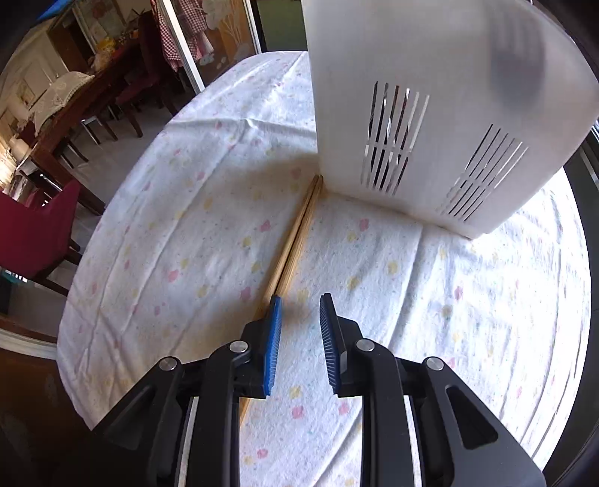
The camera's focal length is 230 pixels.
<question>How far back from the surface at [433, 191] is the surface at [300, 251] along the optical axis?</question>
<answer>by 1.3 inches</answer>
<question>From this vantage point, how far off is the surface at [293, 390]?</question>
<answer>Depth: 4.7 inches.</answer>
<question>In this image, which is closer: the surface at [110, 148] or the surface at [454, 271]?</question>
<answer>It looks like the surface at [454, 271] is nearer.</answer>
<question>Estimate depth: the surface at [315, 312].</question>
<answer>I'd say 5.4 inches.</answer>
<question>Camera distance of the surface at [363, 280]?</question>
<answer>The camera is 5.5 inches from the surface at [363, 280].</answer>
<question>How far does the surface at [363, 280] sit from the surface at [300, 251]?</question>
<answer>About 1.8 inches.</answer>
